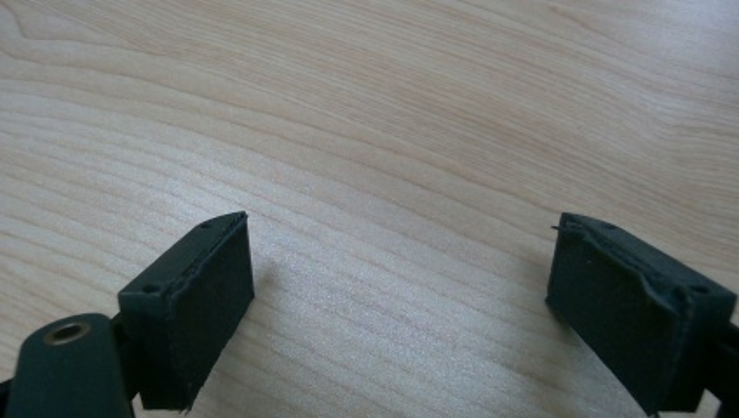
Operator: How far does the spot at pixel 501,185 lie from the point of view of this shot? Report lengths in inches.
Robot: About 4.6in
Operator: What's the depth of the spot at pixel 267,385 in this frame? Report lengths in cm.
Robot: About 9.1cm
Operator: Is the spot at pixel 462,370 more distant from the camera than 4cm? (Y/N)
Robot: Y
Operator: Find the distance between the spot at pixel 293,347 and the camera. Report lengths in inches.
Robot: About 3.7in
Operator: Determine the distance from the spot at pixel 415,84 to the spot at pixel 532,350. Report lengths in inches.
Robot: About 3.7in
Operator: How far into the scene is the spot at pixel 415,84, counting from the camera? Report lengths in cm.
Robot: About 13.8cm
